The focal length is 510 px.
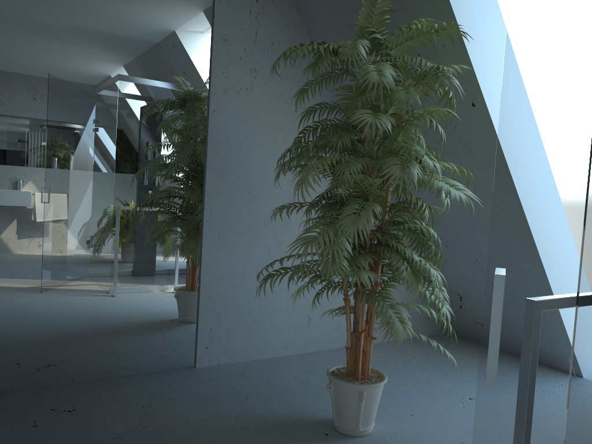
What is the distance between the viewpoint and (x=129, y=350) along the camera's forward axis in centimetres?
288

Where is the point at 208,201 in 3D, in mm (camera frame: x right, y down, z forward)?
(-518, -122, 3052)

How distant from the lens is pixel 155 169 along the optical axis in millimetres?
2881

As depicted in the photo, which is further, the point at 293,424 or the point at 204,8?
the point at 204,8

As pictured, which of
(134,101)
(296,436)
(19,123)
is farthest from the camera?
(134,101)

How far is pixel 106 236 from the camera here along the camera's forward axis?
2.77 m

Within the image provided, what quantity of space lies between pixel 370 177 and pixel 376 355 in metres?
1.74

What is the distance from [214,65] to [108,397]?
6.26ft

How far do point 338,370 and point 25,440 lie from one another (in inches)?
54.5

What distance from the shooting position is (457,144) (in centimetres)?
295

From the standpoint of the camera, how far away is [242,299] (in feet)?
10.6

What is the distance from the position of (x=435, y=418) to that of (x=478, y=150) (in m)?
1.45

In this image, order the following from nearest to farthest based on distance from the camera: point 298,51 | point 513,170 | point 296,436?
point 513,170 → point 298,51 → point 296,436

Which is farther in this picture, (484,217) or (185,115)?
(484,217)

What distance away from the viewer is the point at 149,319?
2.93m

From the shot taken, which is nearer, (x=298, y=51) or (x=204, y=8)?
(x=298, y=51)

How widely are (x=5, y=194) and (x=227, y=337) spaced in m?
1.48

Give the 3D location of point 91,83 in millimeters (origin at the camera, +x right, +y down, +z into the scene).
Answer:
(-1063, -720, 2666)

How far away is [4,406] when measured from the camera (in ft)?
7.94

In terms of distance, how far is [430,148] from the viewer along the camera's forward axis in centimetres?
250

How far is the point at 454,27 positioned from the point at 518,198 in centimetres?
166

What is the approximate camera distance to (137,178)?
2831 millimetres

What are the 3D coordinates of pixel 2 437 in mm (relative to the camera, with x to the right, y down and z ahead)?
(-1219, 897, 2130)
